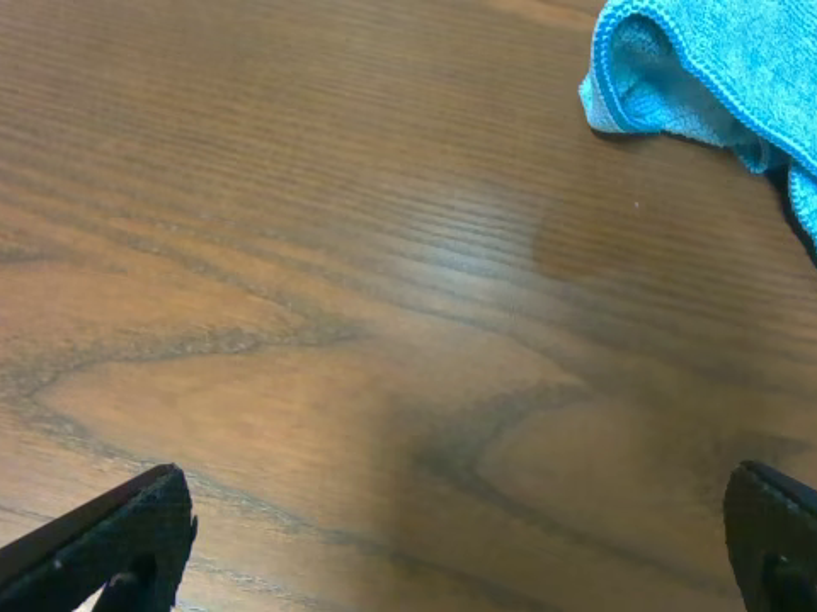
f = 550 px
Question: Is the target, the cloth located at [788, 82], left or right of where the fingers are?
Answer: right

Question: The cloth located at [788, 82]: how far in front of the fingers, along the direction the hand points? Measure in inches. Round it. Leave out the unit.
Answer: 6

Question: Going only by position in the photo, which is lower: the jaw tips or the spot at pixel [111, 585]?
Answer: the spot at pixel [111, 585]

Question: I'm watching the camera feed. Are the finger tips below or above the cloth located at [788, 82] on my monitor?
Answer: below

